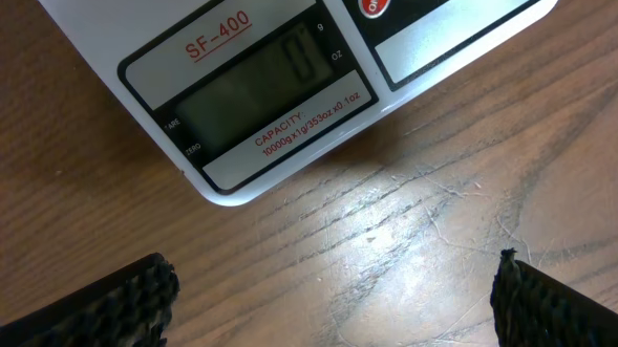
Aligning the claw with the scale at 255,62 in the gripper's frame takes 2.6 centimetres to the left and 5.1 centimetres up.
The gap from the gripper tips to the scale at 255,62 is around 7.3 centimetres.
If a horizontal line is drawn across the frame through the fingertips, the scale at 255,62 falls above it.
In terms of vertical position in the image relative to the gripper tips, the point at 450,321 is further down.
